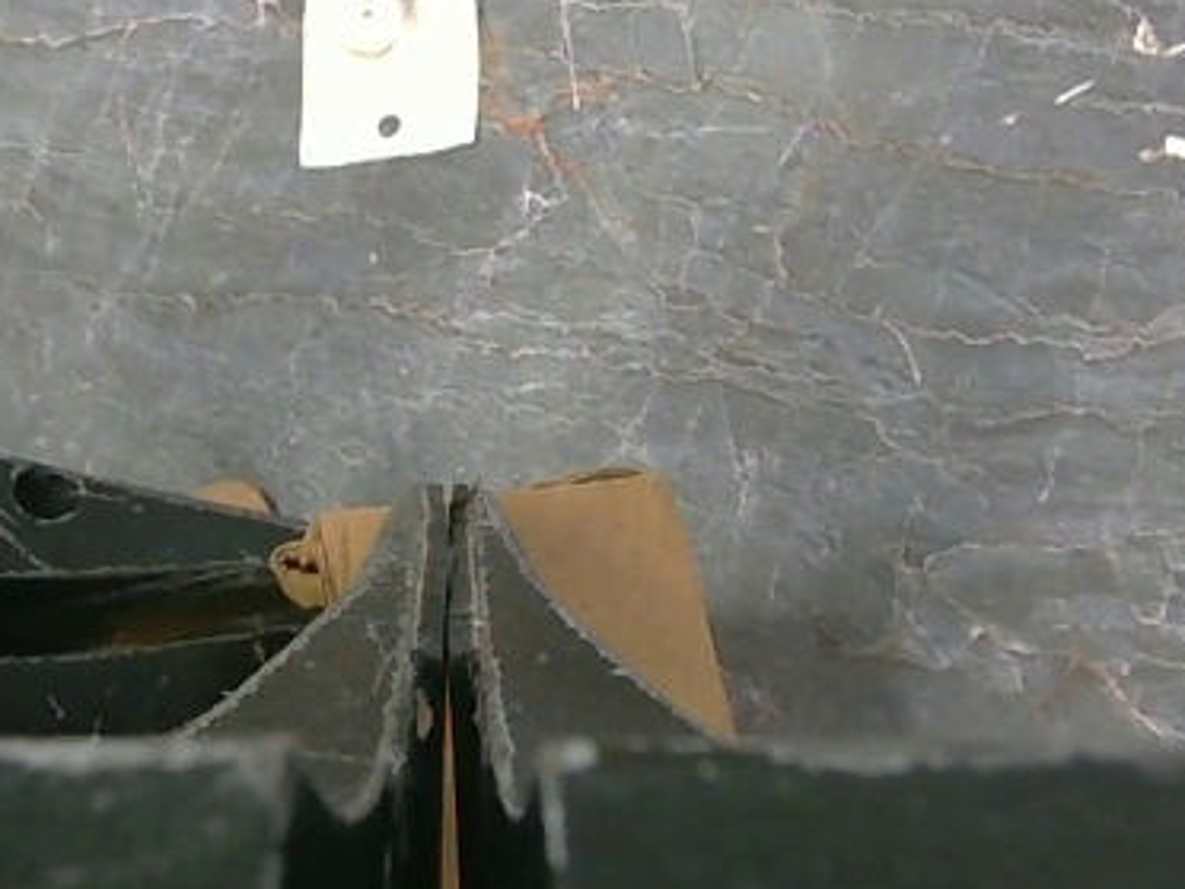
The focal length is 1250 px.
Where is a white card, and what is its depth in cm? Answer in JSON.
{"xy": [393, 58], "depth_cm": 30.1}
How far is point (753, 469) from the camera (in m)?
0.247
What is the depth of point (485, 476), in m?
0.263
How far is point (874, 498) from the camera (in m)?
0.238
